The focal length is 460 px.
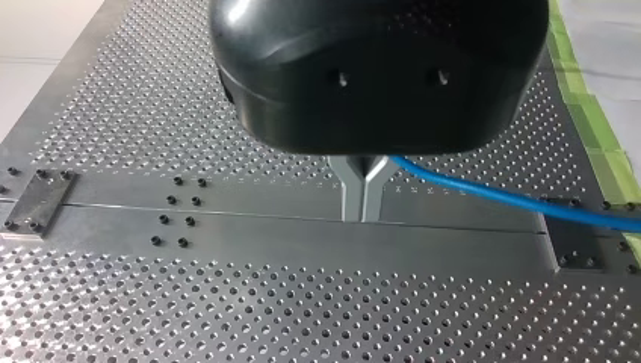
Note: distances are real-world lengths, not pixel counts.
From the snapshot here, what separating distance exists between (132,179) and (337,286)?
297mm

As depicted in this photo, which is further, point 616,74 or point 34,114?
point 616,74

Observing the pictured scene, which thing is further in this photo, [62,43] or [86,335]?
[62,43]

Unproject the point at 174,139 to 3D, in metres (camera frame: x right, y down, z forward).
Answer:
(-0.206, -0.076, 0.627)

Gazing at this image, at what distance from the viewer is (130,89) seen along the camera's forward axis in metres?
0.692

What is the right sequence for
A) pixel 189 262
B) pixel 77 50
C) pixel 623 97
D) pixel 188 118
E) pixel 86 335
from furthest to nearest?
pixel 77 50, pixel 623 97, pixel 188 118, pixel 189 262, pixel 86 335

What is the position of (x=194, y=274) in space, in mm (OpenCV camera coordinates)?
(-141, 85, 495)

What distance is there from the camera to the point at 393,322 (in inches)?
18.27

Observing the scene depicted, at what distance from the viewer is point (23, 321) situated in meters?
0.459

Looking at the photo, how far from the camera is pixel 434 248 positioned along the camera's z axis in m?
0.520

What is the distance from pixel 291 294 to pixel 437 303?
15.3cm

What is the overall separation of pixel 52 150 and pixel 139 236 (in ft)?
0.664

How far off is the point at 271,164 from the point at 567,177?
381 mm

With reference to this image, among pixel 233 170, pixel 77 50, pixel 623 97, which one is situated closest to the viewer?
pixel 233 170

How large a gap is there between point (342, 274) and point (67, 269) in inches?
11.66

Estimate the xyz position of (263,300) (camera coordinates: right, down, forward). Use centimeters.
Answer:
(-6.4, 10.8, 47.7)

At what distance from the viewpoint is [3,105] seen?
2.293ft

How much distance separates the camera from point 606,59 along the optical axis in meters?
0.772

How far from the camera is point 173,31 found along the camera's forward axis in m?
0.797

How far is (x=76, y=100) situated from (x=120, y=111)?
0.240 feet

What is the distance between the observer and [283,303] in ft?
1.559

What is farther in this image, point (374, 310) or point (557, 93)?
point (557, 93)

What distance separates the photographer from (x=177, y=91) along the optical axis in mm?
692
